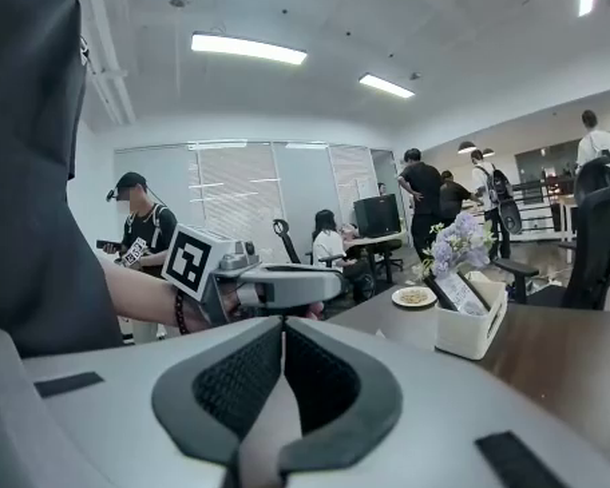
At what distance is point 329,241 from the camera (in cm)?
215.9

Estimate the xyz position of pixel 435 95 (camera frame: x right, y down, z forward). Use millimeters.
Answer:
(2817, -2997, 3212)

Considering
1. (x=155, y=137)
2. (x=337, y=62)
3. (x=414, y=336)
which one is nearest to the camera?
(x=414, y=336)

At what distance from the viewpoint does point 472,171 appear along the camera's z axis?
339.4cm

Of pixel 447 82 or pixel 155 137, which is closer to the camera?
pixel 155 137

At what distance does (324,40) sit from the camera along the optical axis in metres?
2.198

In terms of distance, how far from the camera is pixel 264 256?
299.1 cm

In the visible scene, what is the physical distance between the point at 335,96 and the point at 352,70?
0.668 meters

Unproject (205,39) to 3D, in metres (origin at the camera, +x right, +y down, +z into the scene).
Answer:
(-0.885, -1.860, 1.169)

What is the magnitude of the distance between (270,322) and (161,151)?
3.178m

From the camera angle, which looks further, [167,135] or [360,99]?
[360,99]

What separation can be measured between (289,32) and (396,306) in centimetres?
344.9

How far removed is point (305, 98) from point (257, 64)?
112.8 centimetres

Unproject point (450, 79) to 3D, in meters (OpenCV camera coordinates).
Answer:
(2.993, -3.143, 2.813)

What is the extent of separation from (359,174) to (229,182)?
258.1cm

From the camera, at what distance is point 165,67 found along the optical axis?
5.831 feet

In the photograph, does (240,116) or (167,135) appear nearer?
(167,135)

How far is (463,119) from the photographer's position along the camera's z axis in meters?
3.023

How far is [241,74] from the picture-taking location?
252.7cm

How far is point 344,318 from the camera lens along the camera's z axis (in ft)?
2.134

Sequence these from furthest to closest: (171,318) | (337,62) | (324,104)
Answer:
(324,104) > (337,62) > (171,318)

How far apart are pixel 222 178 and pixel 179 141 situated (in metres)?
0.836

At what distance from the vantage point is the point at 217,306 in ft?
0.610
